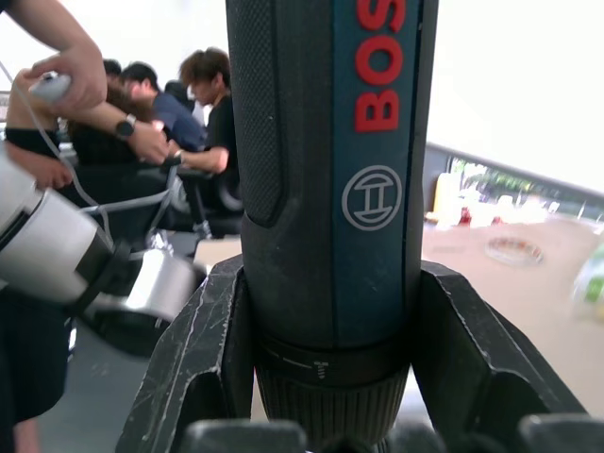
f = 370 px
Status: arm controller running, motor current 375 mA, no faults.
Find the depth of the spot at (331, 216). Measure in centimetres.
6.1cm.

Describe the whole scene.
Black gripper fingers are at the bottom of the view, around a large upright object in the middle. On the left, a white and silver piece of machinery is in front of several people gathered together, and one person's arm reaches in from the edge. On the right is a pale tabletop with a few blurry items on it, under a bright white background.

Please tell me the depth of the electric screwdriver located at (330, 179) as seen from the camera. Measure in centimetres.
5.9cm.

which is nearer, the spot at (178, 281) or the spot at (434, 336)
The spot at (434, 336).

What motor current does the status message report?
The reported motor current is 375 mA.

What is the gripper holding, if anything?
A Bosch power tool

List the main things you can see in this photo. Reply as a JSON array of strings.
["power tool", "gripper fingers", "white and silver robot arm part", "people", "table", "roll of tape", "cable"]

